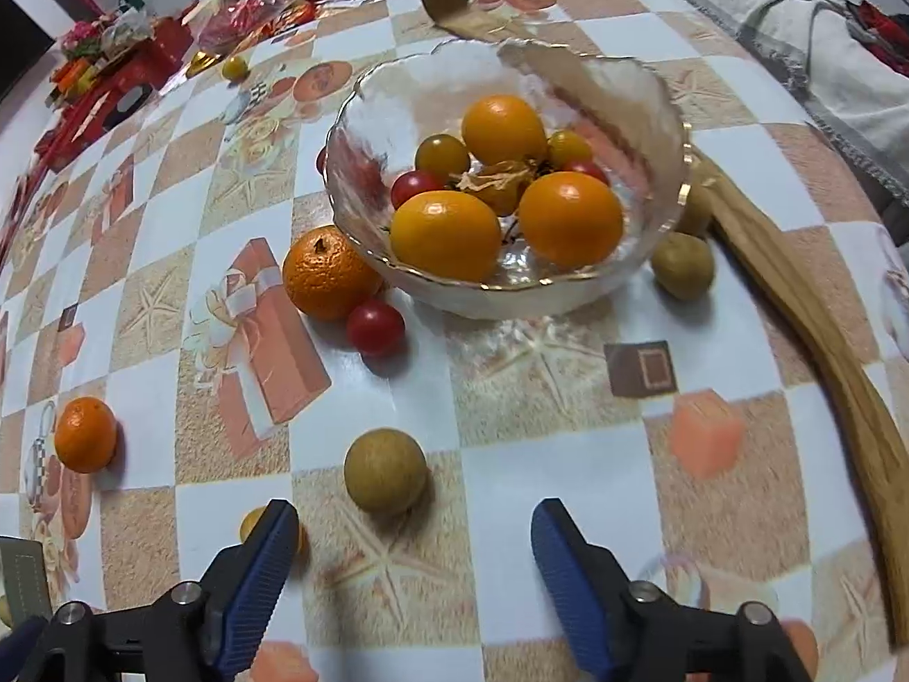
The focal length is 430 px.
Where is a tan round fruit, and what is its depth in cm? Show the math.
Position in the image: (386, 471)
Endpoints: (387, 427), (387, 517)
Size in pixels = 517 - 427 = 90 px
Physical size ≈ 2.8 cm
Distance = focal length * physical size / size in pixels = 430 * 2.8 / 90 = 13.4 cm
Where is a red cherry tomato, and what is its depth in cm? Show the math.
Position in the image: (376, 328)
Endpoints: (352, 346), (401, 316)
Size in pixels = sqrt((401 - 352)^2 + (346 - 316)^2) = 57 px
Physical size ≈ 2.0 cm
Distance = focal length * physical size / size in pixels = 430 * 2.0 / 57 = 15.1 cm
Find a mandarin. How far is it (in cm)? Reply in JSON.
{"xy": [331, 276], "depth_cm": 14.0}
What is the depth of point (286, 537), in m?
0.104
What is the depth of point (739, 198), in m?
0.123
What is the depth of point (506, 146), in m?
0.137
